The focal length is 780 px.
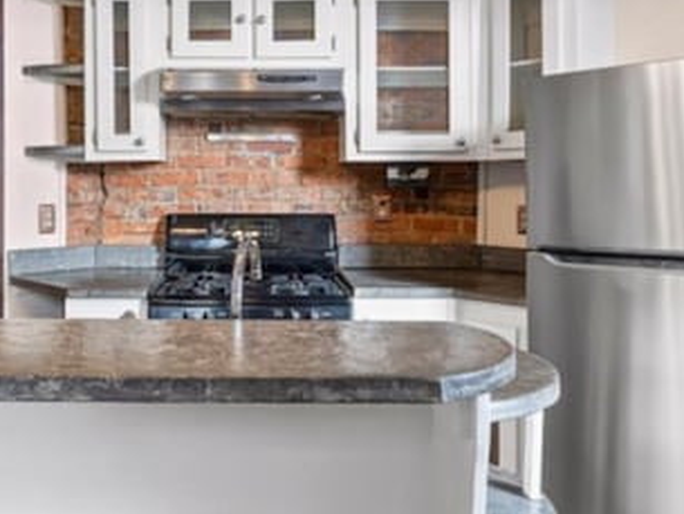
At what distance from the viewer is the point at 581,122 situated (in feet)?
7.66

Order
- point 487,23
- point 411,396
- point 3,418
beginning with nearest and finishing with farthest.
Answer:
point 411,396 < point 3,418 < point 487,23

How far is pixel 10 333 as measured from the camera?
3.89 ft

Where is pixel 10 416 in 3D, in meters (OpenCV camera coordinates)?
(-0.52, 0.25, 1.19)

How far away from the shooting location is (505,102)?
10.1 feet

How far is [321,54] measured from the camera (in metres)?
3.06

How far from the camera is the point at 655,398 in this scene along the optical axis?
88.6 inches

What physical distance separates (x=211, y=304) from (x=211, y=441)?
4.97 feet

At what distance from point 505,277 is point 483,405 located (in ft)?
7.34

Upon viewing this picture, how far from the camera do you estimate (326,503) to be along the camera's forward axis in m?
1.27

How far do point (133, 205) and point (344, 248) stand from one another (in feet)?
3.08

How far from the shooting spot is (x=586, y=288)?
2.35 m

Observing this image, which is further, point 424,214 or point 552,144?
point 424,214

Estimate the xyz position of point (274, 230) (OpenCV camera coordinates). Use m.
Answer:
(-0.29, -0.12, 3.32)

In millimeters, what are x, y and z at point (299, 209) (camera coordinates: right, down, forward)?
(-193, -208, 3429)

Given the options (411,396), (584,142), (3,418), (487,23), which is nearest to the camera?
(411,396)

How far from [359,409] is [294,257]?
2061 mm

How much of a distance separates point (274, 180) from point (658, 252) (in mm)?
1664

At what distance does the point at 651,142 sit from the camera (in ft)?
7.25

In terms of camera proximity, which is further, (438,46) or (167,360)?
(438,46)

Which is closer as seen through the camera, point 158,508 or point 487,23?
point 158,508

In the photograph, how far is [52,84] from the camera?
317 cm

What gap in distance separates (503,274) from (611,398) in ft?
3.48
